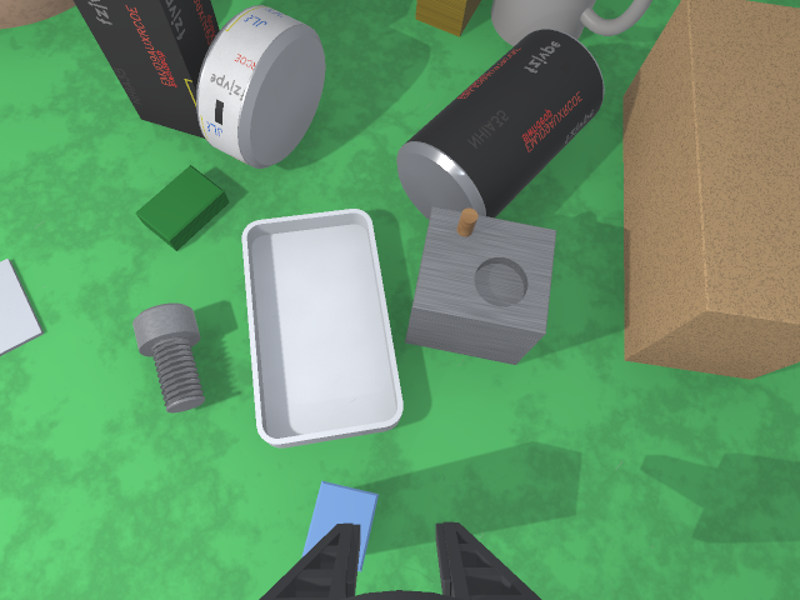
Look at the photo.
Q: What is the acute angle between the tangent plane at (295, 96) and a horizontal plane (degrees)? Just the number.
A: 90
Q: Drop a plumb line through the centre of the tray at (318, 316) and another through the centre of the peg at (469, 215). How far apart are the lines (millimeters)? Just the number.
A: 82
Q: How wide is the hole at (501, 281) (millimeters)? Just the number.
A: 26
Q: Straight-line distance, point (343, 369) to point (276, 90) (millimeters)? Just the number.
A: 156
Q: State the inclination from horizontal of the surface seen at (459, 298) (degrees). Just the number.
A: 0
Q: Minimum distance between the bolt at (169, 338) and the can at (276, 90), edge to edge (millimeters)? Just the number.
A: 88
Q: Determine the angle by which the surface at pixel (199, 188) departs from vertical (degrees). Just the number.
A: 90
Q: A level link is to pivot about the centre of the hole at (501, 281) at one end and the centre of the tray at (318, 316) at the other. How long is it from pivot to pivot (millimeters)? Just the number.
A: 92
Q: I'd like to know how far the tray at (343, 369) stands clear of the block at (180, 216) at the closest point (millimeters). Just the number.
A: 28
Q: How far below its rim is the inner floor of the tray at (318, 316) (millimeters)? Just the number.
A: 14
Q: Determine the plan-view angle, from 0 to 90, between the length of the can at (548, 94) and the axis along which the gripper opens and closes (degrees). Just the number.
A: 47
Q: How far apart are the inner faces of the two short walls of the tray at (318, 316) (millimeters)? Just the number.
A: 123
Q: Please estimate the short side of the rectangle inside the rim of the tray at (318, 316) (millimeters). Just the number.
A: 70
